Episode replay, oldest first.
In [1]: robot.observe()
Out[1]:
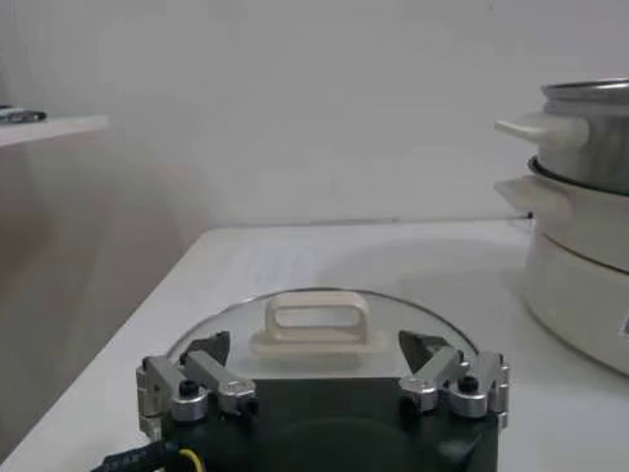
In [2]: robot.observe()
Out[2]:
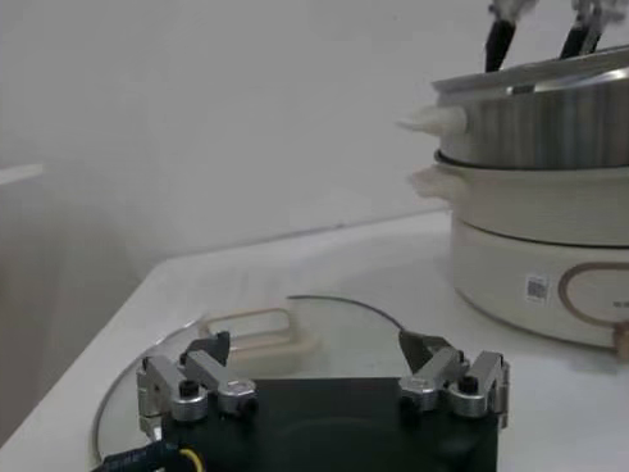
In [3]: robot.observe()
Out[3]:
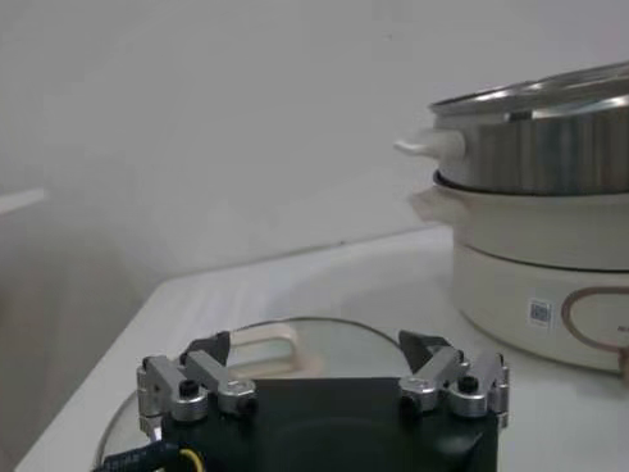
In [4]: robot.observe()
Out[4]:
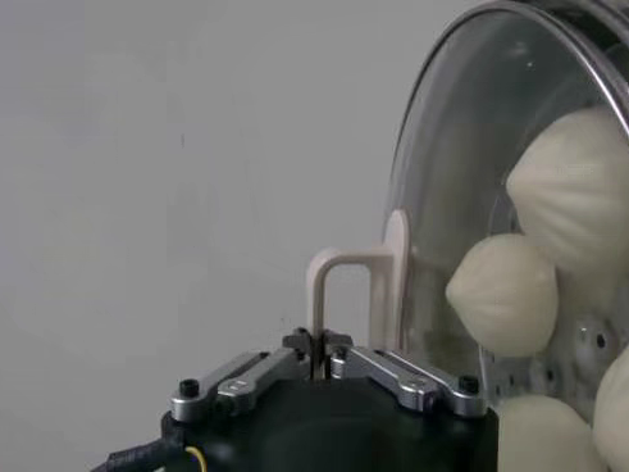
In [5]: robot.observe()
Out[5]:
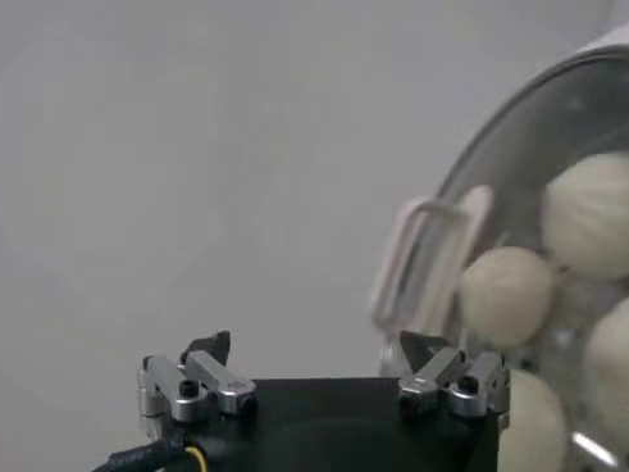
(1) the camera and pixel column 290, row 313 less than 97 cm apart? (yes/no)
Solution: Yes.
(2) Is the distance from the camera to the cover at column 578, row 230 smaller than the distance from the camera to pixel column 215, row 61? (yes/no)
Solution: Yes.
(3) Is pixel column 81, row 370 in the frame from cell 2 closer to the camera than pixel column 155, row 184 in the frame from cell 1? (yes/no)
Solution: Yes.
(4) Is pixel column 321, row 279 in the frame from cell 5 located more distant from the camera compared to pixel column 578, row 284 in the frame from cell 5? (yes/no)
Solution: Yes.
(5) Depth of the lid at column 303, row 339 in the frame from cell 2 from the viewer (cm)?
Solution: 37.2 cm.
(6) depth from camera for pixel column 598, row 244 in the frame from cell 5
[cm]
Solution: 26.3 cm.
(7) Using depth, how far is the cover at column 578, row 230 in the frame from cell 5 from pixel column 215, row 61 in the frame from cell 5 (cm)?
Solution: 49.5 cm.
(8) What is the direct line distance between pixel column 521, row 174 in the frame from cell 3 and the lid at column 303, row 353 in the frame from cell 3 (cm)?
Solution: 22.5 cm.
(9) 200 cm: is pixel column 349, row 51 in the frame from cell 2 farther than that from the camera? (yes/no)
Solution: No.
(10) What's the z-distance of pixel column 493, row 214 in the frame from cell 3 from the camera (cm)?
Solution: 35.5 cm.
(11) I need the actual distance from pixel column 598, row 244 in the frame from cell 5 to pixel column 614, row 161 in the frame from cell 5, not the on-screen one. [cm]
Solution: 5.3 cm.
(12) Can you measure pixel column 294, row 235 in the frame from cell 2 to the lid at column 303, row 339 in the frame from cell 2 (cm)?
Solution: 42.4 cm.
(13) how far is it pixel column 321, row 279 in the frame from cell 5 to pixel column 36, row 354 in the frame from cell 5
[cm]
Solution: 41.4 cm.
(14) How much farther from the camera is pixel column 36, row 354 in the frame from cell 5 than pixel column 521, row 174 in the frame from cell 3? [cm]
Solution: 23.8 cm.
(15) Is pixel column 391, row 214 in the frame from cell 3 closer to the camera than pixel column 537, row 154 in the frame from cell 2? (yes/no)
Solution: No.
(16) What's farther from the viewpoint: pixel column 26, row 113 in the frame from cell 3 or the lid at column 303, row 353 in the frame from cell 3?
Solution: Pixel column 26, row 113 in the frame from cell 3.
